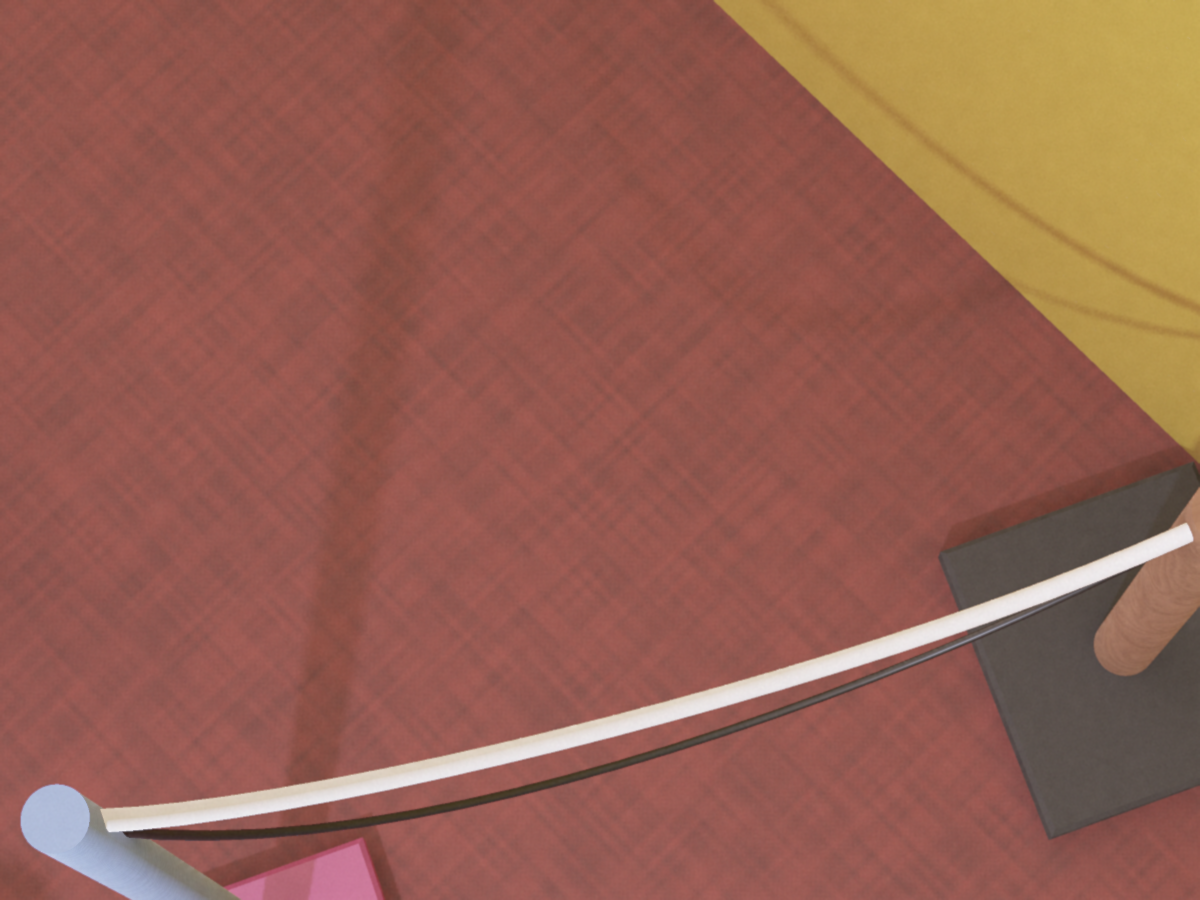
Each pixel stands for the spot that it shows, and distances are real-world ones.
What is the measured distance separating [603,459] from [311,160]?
0.174 m

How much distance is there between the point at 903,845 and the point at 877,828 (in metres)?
0.012

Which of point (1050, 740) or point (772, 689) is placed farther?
point (1050, 740)

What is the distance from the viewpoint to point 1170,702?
1170mm

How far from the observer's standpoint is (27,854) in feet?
3.886

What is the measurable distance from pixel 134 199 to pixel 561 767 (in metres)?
0.291

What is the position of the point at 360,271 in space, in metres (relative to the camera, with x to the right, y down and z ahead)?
(-0.097, -0.072, 1.236)

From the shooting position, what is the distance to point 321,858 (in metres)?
1.166

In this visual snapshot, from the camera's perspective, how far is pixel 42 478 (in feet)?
4.002

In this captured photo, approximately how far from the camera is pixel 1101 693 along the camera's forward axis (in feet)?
3.844

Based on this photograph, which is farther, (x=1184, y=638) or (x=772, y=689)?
(x=1184, y=638)

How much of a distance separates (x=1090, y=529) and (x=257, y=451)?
0.330 meters

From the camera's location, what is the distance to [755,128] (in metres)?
1.246

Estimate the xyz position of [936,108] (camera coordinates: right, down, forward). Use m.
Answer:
(0.125, -0.127, 1.139)

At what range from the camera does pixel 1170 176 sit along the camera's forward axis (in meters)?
1.005

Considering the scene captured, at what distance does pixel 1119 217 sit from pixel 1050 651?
191 mm

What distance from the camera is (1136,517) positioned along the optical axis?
118.8 cm

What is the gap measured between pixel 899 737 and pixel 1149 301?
0.199m

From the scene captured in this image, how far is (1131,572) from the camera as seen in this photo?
3.880ft

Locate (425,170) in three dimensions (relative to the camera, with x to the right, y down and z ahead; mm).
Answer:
(-71, -114, 1246)
